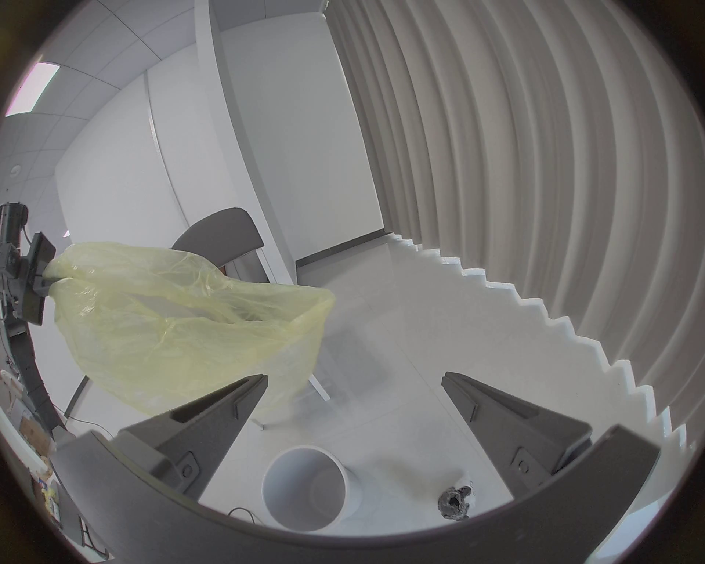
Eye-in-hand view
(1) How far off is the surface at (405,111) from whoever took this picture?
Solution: 1.015m
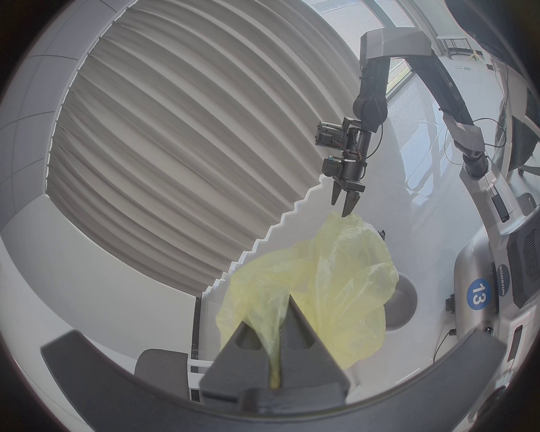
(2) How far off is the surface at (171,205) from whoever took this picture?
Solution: 1.205m
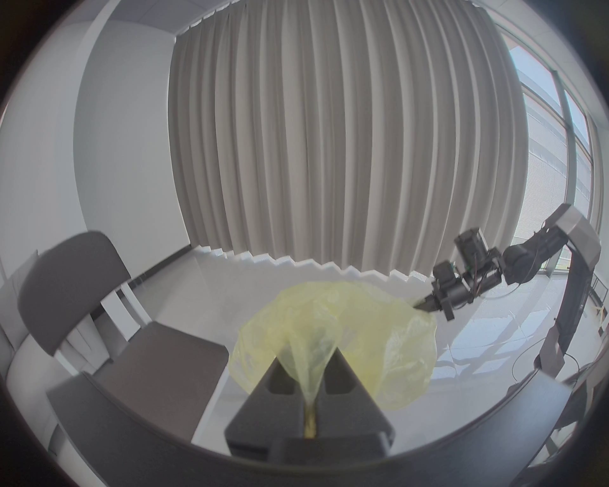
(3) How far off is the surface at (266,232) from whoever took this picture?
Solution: 1.485m
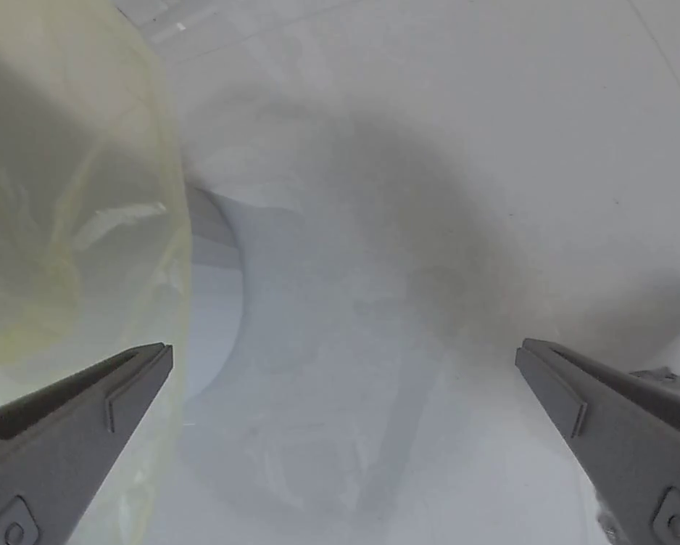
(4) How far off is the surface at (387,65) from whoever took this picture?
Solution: 0.257m
